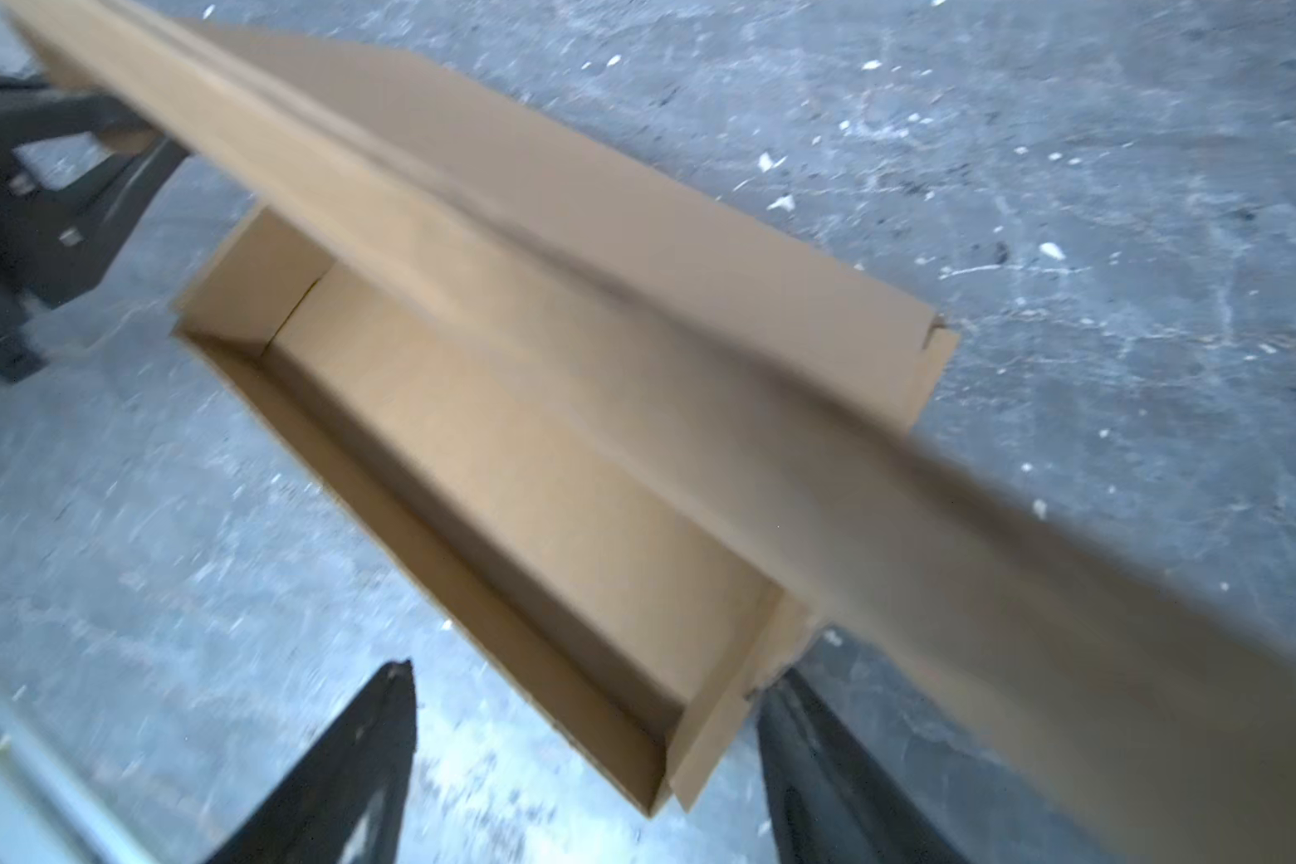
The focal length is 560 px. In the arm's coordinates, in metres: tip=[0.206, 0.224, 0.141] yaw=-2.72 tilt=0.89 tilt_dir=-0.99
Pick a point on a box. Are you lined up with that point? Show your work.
Box: at (613, 609)
Going straight down, the gripper lands at: (661, 659)
Gap right in the picture ≈ -0.018 m
Gap up in the picture ≈ 0.017 m
Picture right, in the arm's axes = (cos(yaw), sin(yaw)) = (cos(-2.72), sin(-2.72)) = (-0.912, -0.409)
Picture up, in the arm's axes = (-sin(yaw), cos(yaw)) = (0.409, -0.912)
Move = gap right × picture right + gap up × picture up = -0.018 × (-0.912, -0.409) + 0.017 × (0.409, -0.912) = (0.023, -0.008) m
New position = tip + move = (0.206, 0.224) + (0.023, -0.008) = (0.229, 0.216) m
Length of the move = √(0.023² + (-0.008)²) = 0.024 m
Lined up (within 0.02 m)? 0.024 ≥ 0.02, so no
